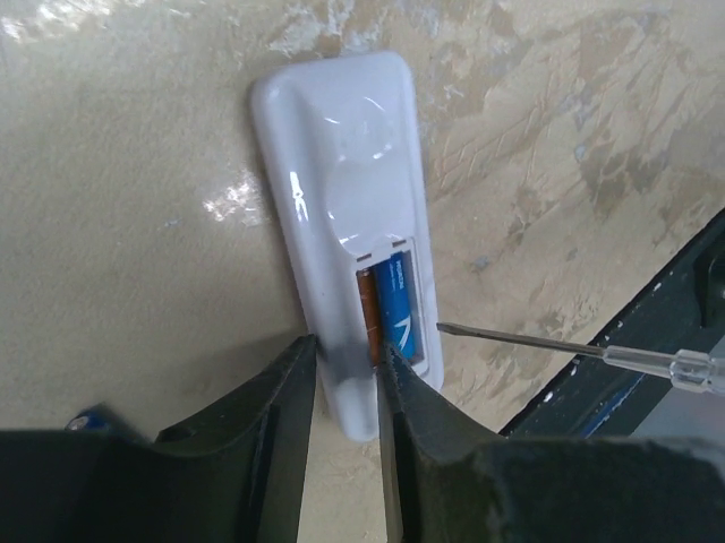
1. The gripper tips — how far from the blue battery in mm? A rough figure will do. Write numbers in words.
Twenty-one millimetres
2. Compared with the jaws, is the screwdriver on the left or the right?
Right
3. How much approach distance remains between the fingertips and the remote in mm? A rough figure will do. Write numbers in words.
Seventeen millimetres
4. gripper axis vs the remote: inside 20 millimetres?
No
